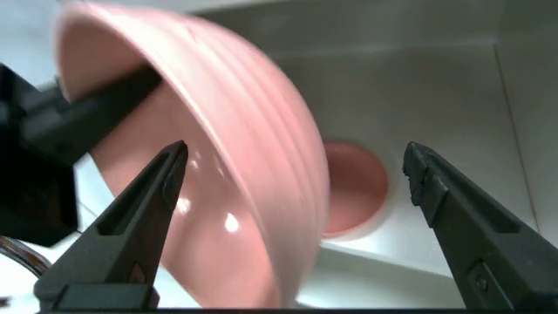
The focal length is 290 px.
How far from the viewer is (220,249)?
162 millimetres

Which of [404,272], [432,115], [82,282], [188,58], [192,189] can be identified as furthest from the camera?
[432,115]

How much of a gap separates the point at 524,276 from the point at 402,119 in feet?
1.367

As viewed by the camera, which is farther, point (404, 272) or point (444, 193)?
point (404, 272)

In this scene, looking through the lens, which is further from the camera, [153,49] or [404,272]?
[404,272]

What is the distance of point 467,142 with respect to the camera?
386 millimetres

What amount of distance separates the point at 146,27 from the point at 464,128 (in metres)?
0.438

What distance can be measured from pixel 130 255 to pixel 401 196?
1.137 ft

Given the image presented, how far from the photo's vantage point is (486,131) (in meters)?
0.390

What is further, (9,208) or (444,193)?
(9,208)

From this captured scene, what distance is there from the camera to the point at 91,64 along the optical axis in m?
0.120

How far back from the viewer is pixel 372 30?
619 mm

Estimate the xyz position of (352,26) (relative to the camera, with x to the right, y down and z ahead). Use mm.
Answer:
(160, -294, 625)

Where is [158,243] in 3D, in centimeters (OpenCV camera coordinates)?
(-3.9, 2.7, 9.1)

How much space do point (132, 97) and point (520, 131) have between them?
451 millimetres

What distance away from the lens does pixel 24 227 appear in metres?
0.124

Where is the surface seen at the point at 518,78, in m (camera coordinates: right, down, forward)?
(0.336, -0.117, 0.401)

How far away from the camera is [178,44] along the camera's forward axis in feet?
0.282

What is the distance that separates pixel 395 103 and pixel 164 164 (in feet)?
1.484

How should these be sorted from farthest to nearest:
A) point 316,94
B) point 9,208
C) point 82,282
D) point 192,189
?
1. point 316,94
2. point 192,189
3. point 9,208
4. point 82,282

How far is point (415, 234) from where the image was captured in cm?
32.8

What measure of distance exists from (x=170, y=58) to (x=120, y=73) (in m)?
0.069

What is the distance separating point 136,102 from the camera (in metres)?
0.138
